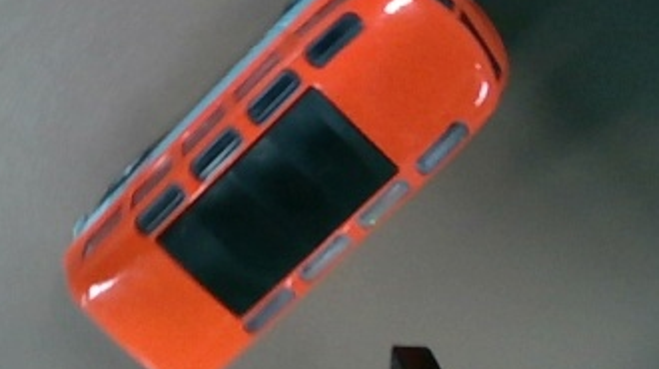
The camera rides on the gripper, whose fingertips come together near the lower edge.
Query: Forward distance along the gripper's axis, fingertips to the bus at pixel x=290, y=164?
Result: Approximately 1.2 cm
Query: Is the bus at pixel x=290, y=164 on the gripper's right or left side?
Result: Right
